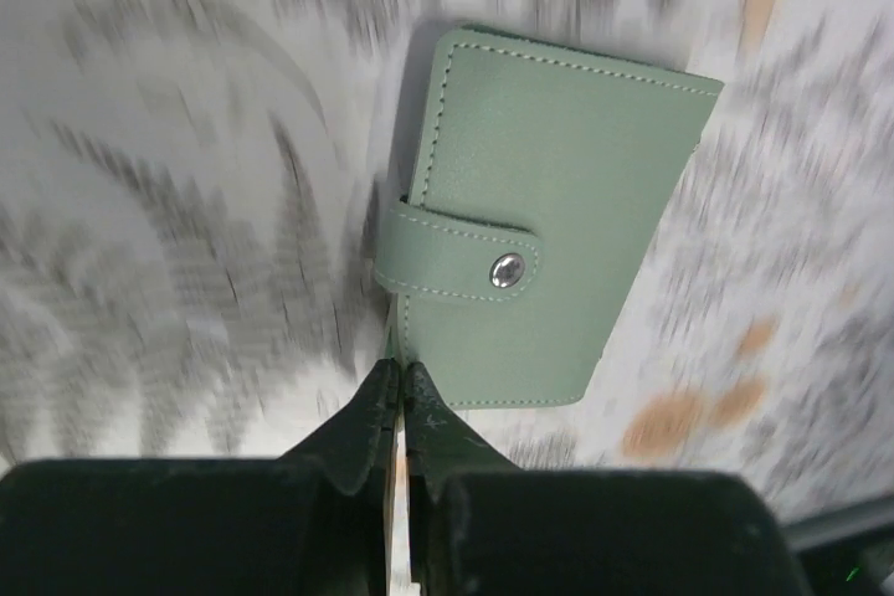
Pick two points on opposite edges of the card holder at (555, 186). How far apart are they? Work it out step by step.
Actual size ≈ 10.0 cm
Opposite edges: (488, 408), (570, 50)
Size in the image = √((570 - 488)² + (408 - 50)²) = 367 px
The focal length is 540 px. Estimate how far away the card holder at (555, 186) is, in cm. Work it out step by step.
Distance from the camera = focal length · actual size / size in the image = 540 · 10.0 / 367 = 14.7 cm
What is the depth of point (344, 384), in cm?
16.3
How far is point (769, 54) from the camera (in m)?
0.152
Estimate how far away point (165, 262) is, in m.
0.127
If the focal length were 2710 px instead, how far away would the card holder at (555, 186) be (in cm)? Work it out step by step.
Distance from the camera = focal length · actual size / size in the image = 2710 · 10.0 / 367 = 73.8 cm
